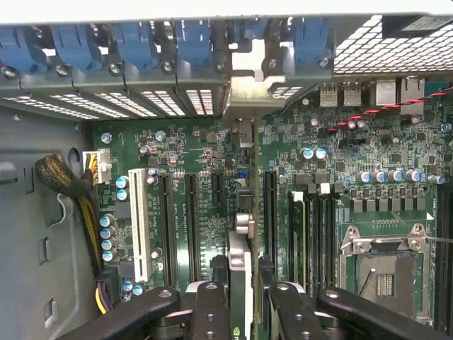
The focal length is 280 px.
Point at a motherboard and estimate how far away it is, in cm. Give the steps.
Position in the image: (347, 221)
Edges: (98, 199), (436, 210)
Size in the image = sqrt((436 - 98)**2 + (210 - 199)**2) = 338 px
Actual size ~ 27.6 cm
Distance from the camera = focal length * actual size / size in the image = 280 * 27.6 / 338 = 22.9 cm
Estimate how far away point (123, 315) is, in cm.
8.5
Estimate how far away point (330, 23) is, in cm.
9.5
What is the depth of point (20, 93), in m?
0.114
